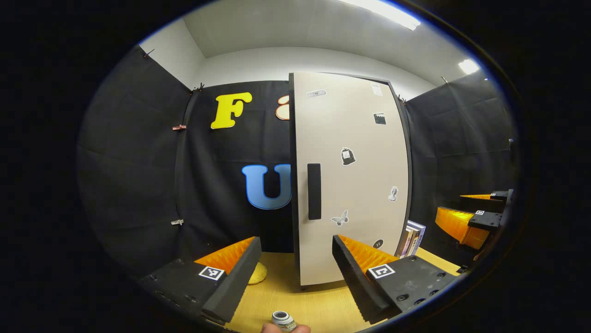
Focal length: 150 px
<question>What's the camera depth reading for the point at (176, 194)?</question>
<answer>71.5cm</answer>
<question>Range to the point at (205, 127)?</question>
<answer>83.4cm</answer>
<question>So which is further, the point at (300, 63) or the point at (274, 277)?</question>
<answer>the point at (300, 63)</answer>
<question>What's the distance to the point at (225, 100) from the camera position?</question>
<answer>86.3cm</answer>
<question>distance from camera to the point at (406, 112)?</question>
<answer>92.5cm</answer>
